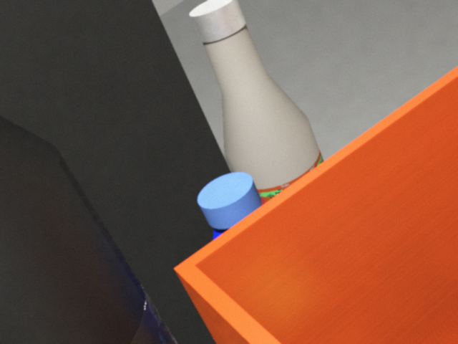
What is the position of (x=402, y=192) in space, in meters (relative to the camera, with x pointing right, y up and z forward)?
(0.088, -0.010, 0.300)

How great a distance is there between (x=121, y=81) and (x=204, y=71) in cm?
306.7

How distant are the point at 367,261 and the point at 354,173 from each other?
50mm

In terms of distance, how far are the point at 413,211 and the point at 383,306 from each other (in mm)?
53

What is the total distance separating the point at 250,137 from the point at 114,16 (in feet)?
0.913

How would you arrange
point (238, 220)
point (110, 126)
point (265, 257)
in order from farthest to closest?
point (110, 126) → point (238, 220) → point (265, 257)

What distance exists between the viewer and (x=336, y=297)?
297 mm

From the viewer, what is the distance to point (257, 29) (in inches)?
153.39

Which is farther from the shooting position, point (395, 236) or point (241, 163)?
point (241, 163)

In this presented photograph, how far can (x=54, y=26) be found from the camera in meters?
0.543

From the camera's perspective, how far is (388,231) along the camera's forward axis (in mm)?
302

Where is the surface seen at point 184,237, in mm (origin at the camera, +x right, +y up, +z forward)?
(-51, -74, 675)

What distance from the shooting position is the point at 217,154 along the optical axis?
2.280ft

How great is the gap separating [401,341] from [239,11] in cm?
21.0

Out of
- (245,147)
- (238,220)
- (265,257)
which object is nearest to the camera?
(265,257)

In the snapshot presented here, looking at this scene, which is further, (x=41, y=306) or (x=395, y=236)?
(x=395, y=236)

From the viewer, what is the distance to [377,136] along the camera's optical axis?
0.922ft

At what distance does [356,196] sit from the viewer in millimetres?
285

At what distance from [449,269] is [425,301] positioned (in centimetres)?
2.3

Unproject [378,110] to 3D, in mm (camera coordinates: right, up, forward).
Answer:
(603, 246, 2391)

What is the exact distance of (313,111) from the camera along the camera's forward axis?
2.607 meters

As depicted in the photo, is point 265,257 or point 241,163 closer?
point 265,257

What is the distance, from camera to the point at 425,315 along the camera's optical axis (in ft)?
1.101
